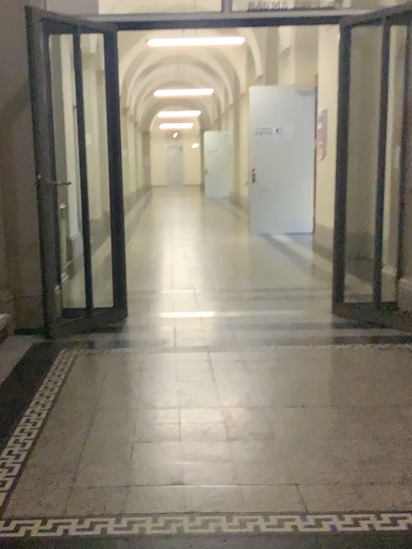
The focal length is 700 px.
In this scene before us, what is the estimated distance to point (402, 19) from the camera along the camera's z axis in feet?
15.4

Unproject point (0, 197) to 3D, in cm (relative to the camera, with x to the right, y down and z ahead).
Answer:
(-141, -53, 471)

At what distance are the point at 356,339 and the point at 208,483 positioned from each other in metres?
2.26

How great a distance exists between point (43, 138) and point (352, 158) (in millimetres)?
2191

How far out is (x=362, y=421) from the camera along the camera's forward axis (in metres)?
3.08

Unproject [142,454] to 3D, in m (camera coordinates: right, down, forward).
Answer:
(-0.25, 0.71, 2.74)

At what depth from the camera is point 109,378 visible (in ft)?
12.2

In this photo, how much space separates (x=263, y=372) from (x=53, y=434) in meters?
1.31

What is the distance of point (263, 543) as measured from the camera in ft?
6.81

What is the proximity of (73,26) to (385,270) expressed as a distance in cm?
267

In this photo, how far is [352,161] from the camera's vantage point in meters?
5.08

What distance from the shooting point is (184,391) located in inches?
138

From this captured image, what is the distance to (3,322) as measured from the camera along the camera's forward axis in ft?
14.8

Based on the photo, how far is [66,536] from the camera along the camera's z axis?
83.0 inches

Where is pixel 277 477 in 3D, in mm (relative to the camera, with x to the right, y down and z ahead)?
(255, 732, 2528)

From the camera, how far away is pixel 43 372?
381 cm
